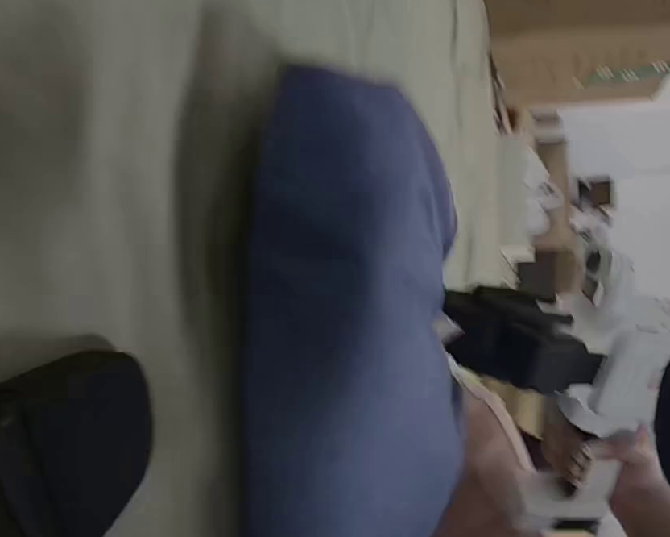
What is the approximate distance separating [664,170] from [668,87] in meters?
0.79

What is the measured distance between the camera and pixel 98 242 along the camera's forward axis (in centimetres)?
10.0

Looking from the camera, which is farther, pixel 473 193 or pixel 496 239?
pixel 496 239

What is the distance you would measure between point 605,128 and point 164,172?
3.47 metres

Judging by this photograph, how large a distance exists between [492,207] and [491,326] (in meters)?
0.62

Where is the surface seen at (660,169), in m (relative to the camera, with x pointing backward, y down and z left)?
(-2.690, -0.591, -2.340)

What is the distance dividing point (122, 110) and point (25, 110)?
27 millimetres

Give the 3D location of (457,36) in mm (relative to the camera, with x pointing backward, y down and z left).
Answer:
(-521, -295, -155)

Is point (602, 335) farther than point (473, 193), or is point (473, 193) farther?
point (473, 193)

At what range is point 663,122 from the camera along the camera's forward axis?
103.09 inches

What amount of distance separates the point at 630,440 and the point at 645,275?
3.31 meters

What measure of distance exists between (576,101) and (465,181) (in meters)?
0.96

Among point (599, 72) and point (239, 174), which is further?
point (599, 72)

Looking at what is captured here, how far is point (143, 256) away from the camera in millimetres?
114

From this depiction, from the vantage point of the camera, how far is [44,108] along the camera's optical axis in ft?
0.27

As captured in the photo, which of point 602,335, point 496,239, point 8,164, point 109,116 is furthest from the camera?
point 496,239

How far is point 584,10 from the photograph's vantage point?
764 millimetres

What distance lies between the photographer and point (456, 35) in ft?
1.67

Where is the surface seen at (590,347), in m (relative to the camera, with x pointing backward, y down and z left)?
(-0.268, 0.059, -0.161)

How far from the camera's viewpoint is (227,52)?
0.14 metres

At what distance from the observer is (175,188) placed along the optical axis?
0.400 ft

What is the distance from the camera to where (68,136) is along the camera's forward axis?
0.291ft

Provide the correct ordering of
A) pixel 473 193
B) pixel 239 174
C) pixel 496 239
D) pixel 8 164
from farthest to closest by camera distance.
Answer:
pixel 496 239 → pixel 473 193 → pixel 239 174 → pixel 8 164
